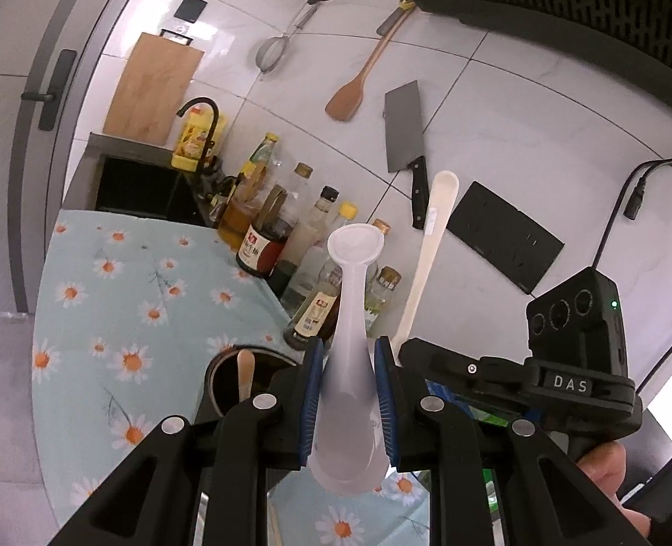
the point at (306, 38) distance to camera (cm):
75.8
the point at (218, 350) to the point at (457, 170) dist (cm):
47.3
the point at (195, 60)/the point at (457, 170) closer to camera:
point at (457, 170)
the point at (542, 321) compared to the point at (218, 350), nearer:
point at (542, 321)
the point at (584, 428) distance to camera (cm):
11.6
the point at (285, 15) to the point at (195, 60) dist (cm):
36.9
